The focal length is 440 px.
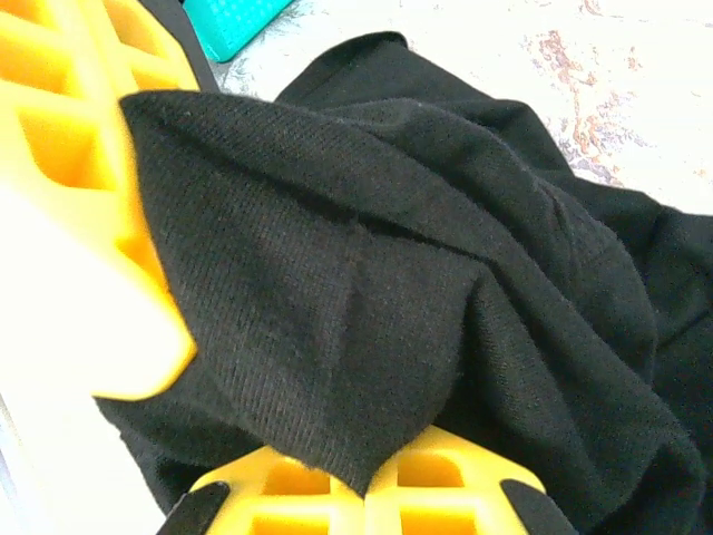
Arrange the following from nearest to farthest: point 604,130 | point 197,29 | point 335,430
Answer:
point 335,430, point 604,130, point 197,29

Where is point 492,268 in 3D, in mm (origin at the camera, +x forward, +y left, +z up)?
(77, -24, 0)

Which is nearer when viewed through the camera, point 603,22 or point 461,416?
point 461,416

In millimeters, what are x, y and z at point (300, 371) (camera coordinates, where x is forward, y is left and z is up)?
(56, 7, -13)

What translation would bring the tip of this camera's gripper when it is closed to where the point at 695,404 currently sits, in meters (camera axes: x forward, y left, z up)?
(0.111, -0.159, -0.029)

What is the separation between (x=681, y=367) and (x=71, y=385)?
24.6 centimetres

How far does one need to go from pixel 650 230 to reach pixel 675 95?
0.134 m

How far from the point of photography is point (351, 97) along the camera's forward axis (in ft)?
1.222

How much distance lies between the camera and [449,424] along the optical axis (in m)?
0.086

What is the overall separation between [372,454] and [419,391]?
0.038 feet

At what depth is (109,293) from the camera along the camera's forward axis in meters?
0.051

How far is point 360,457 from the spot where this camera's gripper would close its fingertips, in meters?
0.036

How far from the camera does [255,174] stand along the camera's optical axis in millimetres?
60

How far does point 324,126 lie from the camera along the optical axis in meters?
0.062

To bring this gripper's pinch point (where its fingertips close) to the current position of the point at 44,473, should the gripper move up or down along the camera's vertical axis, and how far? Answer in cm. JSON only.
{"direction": "down", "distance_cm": 11.0}

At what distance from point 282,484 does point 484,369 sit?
0.040 meters

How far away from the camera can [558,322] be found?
3.30 inches

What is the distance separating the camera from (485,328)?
7.6 cm

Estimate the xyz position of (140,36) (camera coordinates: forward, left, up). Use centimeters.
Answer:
(7.5, 3.8, 4.0)

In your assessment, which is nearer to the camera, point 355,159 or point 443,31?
point 355,159

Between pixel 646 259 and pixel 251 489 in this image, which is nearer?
pixel 251 489

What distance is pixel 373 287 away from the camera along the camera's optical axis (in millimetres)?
64

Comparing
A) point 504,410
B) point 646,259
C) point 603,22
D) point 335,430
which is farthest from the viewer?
point 603,22

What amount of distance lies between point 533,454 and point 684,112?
1.089 feet

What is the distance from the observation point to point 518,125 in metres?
0.320

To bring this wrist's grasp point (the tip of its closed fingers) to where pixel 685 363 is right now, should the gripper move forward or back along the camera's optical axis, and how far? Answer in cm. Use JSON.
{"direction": "forward", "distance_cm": 11.3}
